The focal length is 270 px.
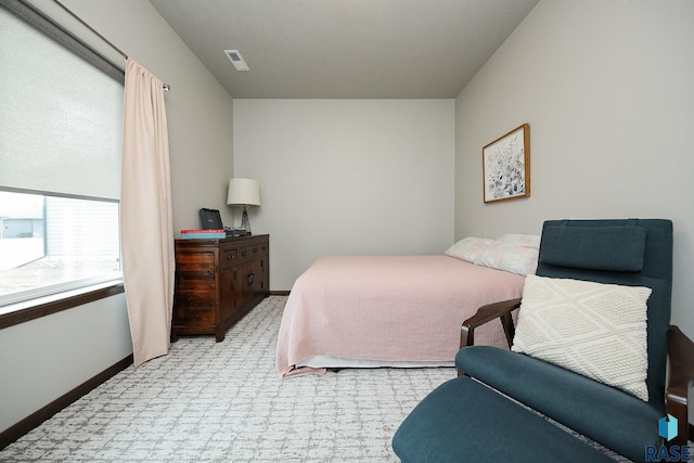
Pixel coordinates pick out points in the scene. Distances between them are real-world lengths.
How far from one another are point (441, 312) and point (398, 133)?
2.90m

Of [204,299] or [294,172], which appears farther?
[294,172]

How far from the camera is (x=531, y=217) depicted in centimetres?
238

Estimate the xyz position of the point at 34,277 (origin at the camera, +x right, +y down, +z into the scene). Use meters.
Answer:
(-1.74, 0.25, 1.50)

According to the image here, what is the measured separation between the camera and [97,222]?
1.91m

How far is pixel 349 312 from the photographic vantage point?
1840 millimetres

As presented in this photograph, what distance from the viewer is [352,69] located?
3.16 metres

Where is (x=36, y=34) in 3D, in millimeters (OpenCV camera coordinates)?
(-1684, -1069, 1466)

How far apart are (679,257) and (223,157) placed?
416 cm

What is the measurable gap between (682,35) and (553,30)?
98 centimetres

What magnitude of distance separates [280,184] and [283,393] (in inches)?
114

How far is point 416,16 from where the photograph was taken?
2.34 metres

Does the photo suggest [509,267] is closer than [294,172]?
Yes

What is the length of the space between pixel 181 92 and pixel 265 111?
1359 millimetres

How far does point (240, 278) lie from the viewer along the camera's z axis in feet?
9.36

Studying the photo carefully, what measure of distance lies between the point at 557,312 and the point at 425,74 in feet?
9.92

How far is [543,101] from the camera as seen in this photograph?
2.19 m

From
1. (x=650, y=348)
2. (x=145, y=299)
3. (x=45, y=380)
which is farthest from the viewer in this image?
(x=145, y=299)

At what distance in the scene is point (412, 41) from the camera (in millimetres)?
2664

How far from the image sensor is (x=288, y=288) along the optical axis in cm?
403

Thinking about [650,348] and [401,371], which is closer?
[650,348]

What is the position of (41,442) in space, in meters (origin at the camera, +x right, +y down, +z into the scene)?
(-1.45, 1.00, 1.28)

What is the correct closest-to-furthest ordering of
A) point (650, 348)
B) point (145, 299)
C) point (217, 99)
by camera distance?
1. point (650, 348)
2. point (145, 299)
3. point (217, 99)
